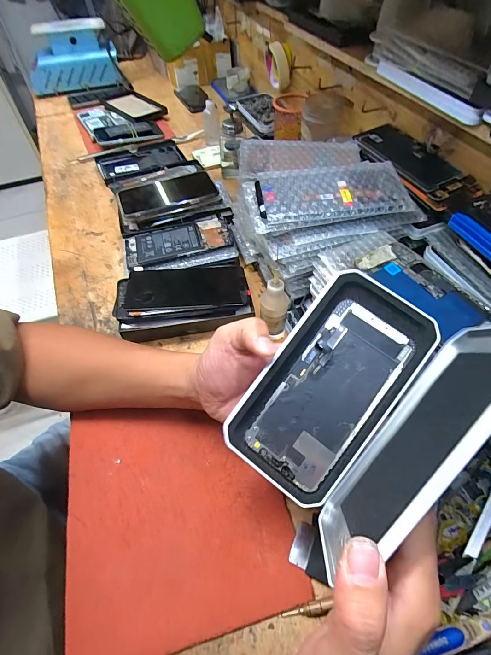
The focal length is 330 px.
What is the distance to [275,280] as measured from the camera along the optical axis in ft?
1.224

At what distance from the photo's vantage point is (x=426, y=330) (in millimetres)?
257

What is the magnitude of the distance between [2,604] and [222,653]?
0.643 feet

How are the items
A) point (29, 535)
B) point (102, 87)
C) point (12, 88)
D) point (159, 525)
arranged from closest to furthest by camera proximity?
point (159, 525), point (29, 535), point (102, 87), point (12, 88)

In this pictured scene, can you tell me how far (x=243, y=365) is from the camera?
11.36 inches

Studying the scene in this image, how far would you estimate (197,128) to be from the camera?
769 mm

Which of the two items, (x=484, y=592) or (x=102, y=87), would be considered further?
(x=102, y=87)

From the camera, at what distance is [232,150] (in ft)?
2.051

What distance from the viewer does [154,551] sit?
0.297 m

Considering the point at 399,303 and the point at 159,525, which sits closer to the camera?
the point at 399,303

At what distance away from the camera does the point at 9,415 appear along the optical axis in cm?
107.0

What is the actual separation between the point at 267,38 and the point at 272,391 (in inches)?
33.84

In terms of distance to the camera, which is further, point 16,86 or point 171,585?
point 16,86

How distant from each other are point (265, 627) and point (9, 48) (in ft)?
7.353

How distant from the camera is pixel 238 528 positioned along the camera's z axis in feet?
1.010

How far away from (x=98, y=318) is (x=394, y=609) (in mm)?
434

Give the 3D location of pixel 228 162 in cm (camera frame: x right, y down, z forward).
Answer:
(-3.4, -32.8, 65.6)

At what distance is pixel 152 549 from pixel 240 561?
0.081 m

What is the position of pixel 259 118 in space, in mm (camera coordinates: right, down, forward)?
(32, -491, 772)

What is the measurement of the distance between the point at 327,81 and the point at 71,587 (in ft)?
2.737

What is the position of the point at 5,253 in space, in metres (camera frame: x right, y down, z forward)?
(-0.677, -0.210, 0.929)

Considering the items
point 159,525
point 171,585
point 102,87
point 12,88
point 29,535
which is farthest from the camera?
point 12,88

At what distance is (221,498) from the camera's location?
1.059 feet
